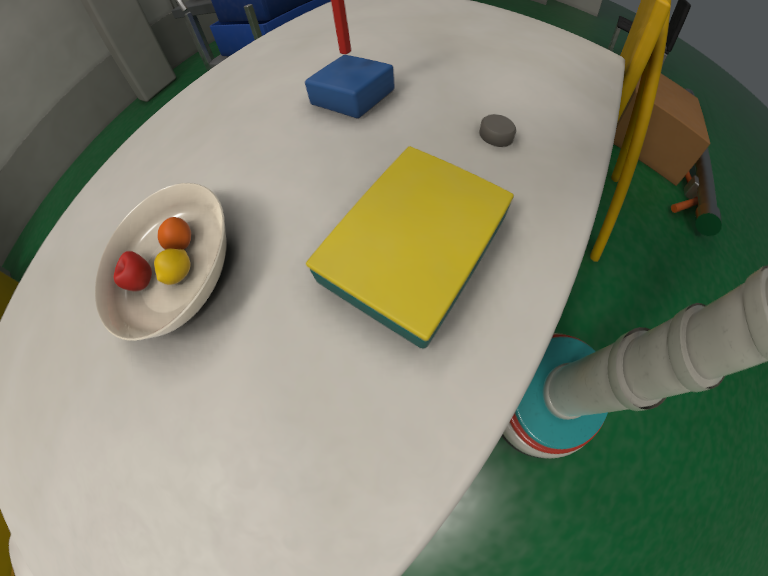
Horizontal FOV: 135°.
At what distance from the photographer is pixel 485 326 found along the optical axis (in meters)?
0.30

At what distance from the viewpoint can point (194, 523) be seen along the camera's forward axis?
23.1 centimetres

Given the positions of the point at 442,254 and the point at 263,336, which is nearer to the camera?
the point at 442,254

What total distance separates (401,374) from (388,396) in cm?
2.3

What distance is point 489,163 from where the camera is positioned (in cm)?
38.2

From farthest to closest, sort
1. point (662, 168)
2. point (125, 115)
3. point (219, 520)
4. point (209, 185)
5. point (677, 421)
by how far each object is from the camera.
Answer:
1. point (125, 115)
2. point (662, 168)
3. point (677, 421)
4. point (209, 185)
5. point (219, 520)

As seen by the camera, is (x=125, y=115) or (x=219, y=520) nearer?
(x=219, y=520)

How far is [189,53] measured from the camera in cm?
224.3

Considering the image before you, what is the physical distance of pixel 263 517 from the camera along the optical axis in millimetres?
237

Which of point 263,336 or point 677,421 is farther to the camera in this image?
point 677,421

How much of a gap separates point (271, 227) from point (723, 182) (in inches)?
110.03

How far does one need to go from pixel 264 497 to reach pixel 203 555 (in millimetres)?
111

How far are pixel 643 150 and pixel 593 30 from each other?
2315mm

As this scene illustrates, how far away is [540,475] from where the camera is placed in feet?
2.80

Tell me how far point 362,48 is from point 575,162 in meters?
0.46

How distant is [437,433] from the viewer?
264 mm

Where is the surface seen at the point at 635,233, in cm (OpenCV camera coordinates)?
(116.4, -25.2, 118.4)

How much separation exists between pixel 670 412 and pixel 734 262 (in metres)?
1.11

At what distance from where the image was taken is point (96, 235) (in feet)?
1.28

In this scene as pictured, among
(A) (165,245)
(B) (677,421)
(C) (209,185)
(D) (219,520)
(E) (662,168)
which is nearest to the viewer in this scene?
(D) (219,520)

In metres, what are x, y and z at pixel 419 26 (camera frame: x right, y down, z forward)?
(0.081, -0.595, 0.574)

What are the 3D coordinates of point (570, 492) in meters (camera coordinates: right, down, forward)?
(0.623, 0.683, 0.815)

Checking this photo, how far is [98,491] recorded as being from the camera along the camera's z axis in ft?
0.77
